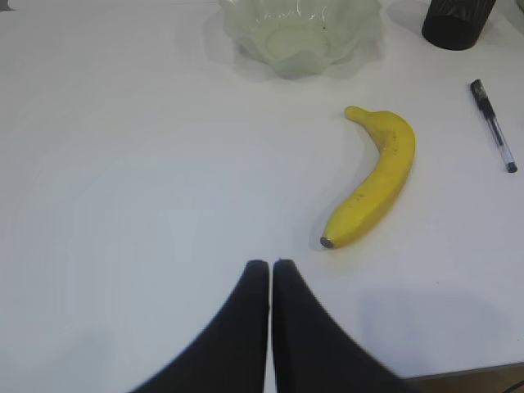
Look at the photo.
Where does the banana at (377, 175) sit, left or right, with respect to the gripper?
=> Right
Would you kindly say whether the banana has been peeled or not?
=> Not peeled
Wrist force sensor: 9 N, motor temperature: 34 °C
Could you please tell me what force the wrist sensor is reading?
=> 9 N
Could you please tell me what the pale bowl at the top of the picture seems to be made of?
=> It seems to be made of translucent plastic or glass.
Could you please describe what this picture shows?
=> A dark gripper points over a white table holding a yellow banana, a pale bowl, a black cup-like container and a pen.
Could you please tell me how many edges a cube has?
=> Twelve edges
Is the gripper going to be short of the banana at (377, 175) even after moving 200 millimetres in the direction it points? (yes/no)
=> Yes
